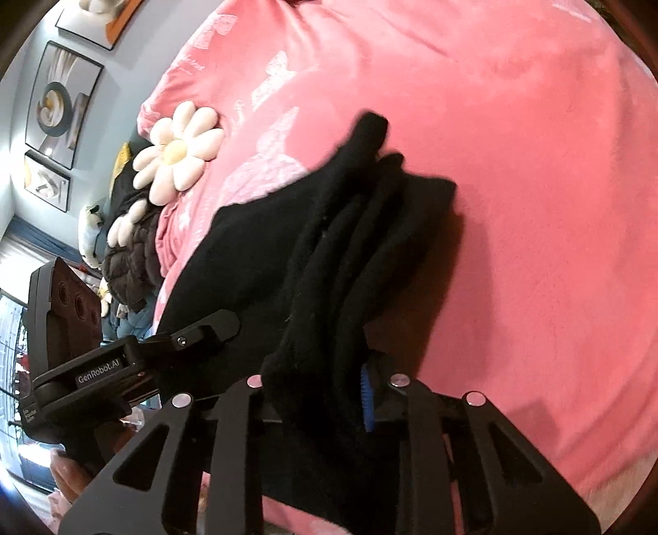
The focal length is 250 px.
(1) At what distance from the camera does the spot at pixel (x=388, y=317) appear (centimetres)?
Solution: Approx. 16.5cm.
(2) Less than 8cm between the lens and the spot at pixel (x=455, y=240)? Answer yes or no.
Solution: No.
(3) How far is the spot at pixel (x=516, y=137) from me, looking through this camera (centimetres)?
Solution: Approx. 14.6cm.
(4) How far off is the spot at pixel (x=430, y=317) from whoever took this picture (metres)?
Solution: Approx. 0.149m.
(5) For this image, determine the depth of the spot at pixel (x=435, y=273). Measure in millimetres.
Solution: Approx. 157mm.
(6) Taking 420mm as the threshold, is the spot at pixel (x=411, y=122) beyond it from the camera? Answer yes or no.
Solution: No.
